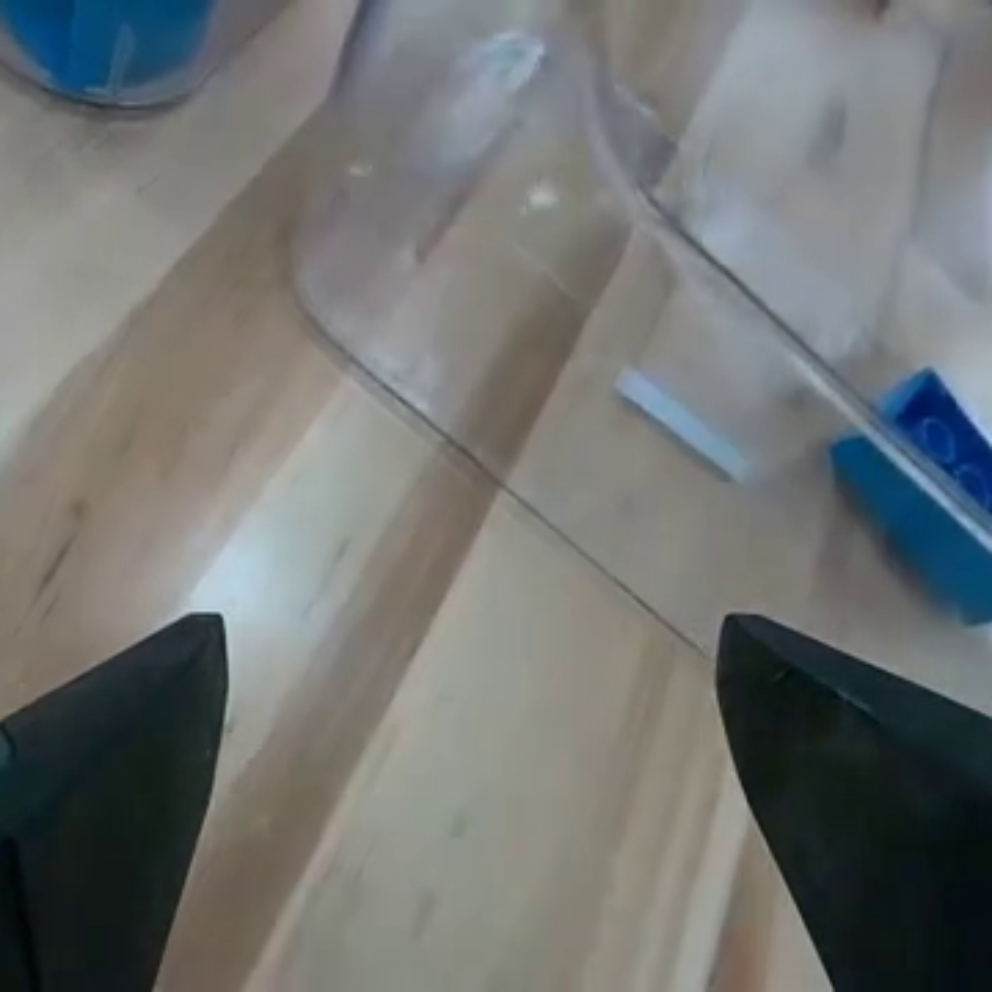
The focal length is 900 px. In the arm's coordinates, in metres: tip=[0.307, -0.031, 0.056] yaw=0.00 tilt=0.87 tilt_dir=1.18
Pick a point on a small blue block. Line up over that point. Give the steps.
Small blue block: pixel (965, 577)
Where the gripper would land: (305, 747)
Error right in the picture ≈ 0.192 m
Error up in the picture ≈ 0.059 m
Picture right, in the arm's axes = (cos(yaw), sin(yaw)) = (cos(0.00), sin(0.00)) = (1.000, 0.000)
Picture up, in the arm's axes = (-sin(yaw), cos(yaw)) = (0.000, 1.000)
Move = error right * picture right + error up * picture up = 0.192 * (1.000, 0.000) + 0.059 * (0.000, 1.000) = (0.192, 0.059) m
Target = tip + move = (0.307, -0.031) + (0.192, 0.059) = (0.499, 0.028) m
Length of the move = sqrt(0.192^2 + 0.059^2) = 0.201 m
Lined up before the move (within 0.02 m)? 0.201 >= 0.02, so no
